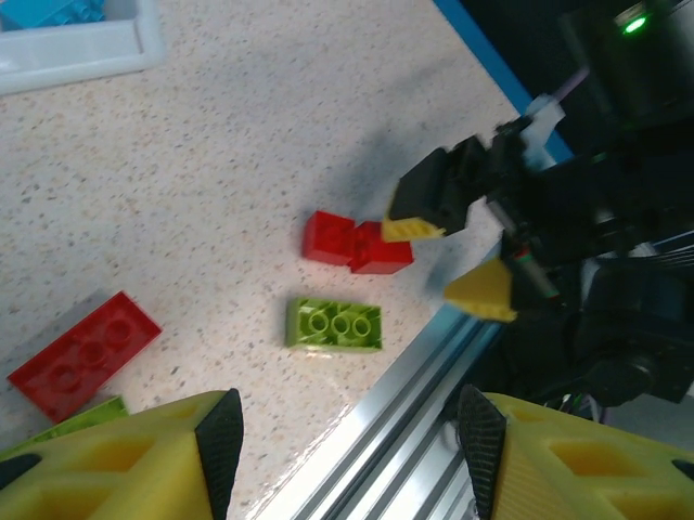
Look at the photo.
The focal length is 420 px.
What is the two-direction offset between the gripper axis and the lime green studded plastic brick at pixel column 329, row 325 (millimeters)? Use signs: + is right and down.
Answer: -16, 96
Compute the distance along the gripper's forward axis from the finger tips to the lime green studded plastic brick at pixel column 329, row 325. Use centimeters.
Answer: 16.5
